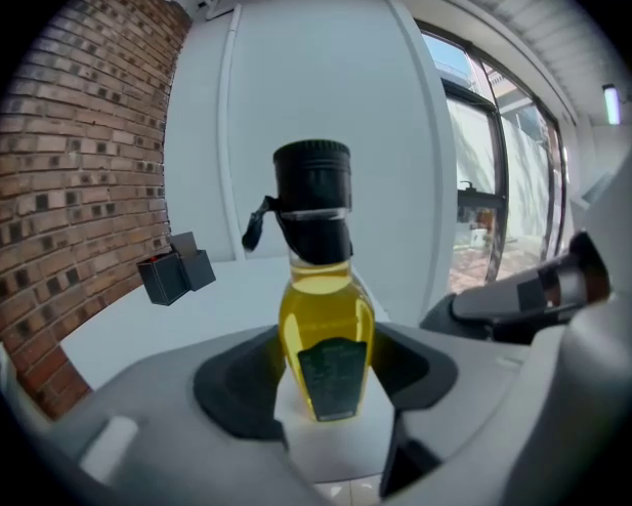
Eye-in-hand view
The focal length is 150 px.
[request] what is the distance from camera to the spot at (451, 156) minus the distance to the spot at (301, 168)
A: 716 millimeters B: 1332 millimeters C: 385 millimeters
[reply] C
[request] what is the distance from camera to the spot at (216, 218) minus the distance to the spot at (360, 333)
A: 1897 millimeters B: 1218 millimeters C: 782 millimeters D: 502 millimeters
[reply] D
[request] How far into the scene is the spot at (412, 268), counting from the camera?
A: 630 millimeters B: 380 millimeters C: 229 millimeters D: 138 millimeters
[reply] A
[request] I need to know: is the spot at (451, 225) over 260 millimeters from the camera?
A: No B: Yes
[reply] B
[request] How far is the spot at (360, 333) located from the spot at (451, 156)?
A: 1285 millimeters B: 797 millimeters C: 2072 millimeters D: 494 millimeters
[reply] B
